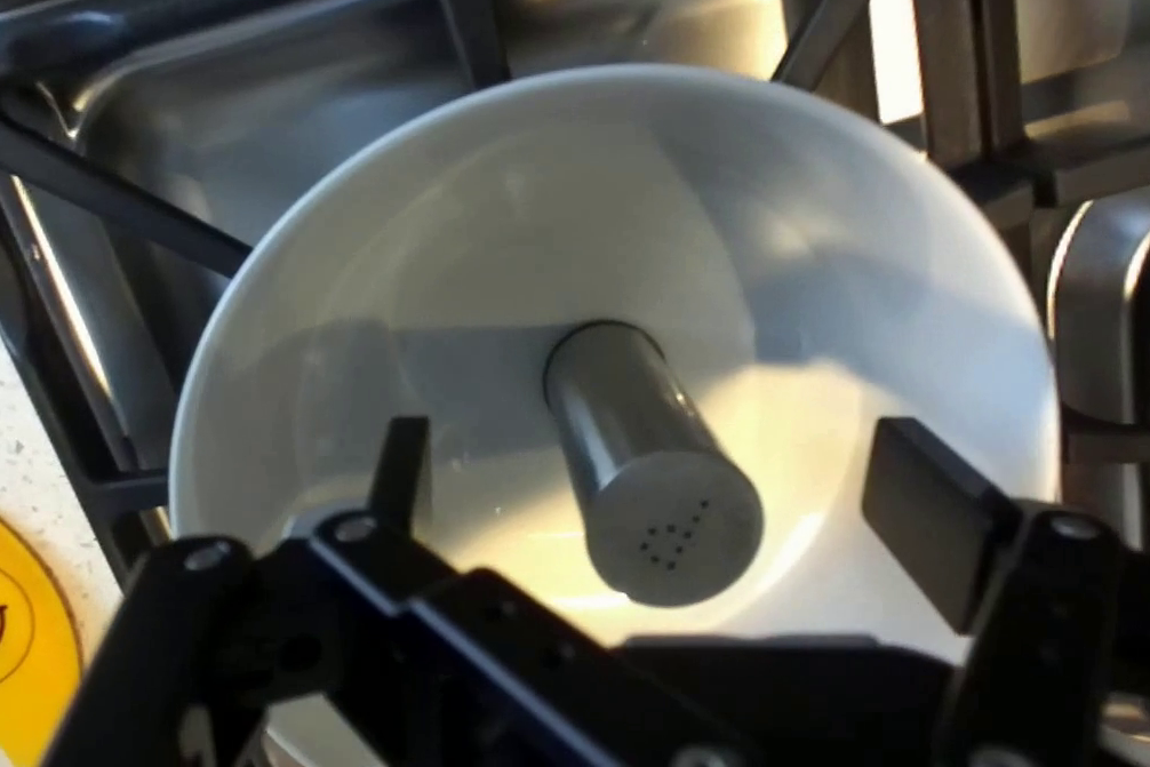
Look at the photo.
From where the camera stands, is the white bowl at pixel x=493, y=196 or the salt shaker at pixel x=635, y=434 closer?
salt shaker
